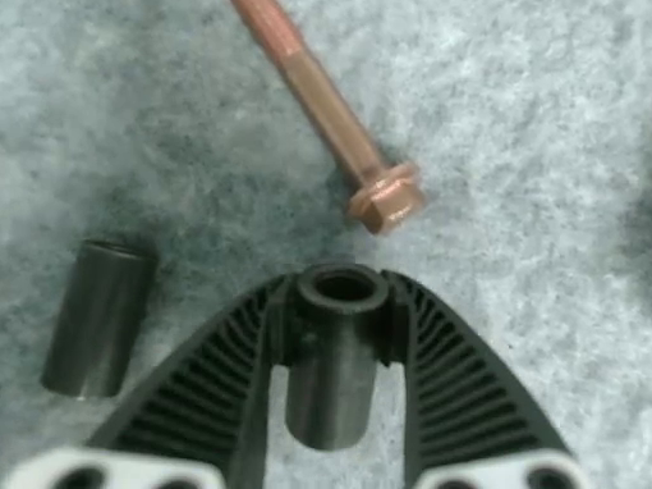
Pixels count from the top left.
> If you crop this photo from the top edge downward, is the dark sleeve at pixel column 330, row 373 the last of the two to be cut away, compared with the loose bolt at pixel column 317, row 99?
yes
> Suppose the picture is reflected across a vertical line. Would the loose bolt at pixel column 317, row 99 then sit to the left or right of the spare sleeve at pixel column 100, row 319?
left
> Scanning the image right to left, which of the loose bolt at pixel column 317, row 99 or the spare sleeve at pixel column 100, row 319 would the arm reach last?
the spare sleeve
